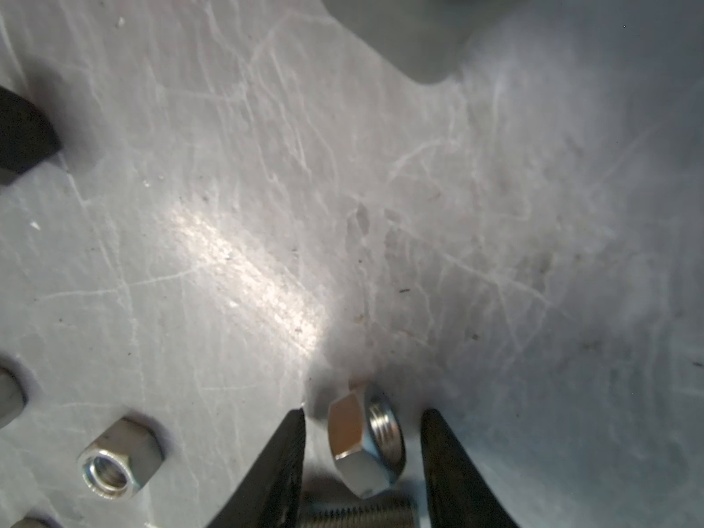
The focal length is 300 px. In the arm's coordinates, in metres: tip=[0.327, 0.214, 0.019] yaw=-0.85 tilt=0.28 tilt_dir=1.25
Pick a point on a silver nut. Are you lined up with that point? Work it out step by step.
Silver nut: at (364, 431)
Going straight down, the gripper lands at: (359, 425)
Gap right in the image ~ 0.004 m
Gap up in the image ~ 0.012 m (measured parallel to the ground, though from here the point appears below the landing spot)
Image right, in the arm's axes = (cos(yaw), sin(yaw)) = (cos(-0.85), sin(-0.85)) = (0.660, -0.751)
Image up, in the arm's axes = (-sin(yaw), cos(yaw)) = (0.751, 0.660)
Move = gap right * image right + gap up * image up = 0.004 * (0.660, -0.751) + 0.012 * (0.751, 0.660) = (0.012, 0.005) m
Target = tip + move = (0.327, 0.214) + (0.012, 0.005) = (0.339, 0.219) m
Distance to move = sqrt(0.012**2 + 0.005**2) = 0.013 m
Lined up (within 0.02 m)? 0.013 < 0.02, so yes
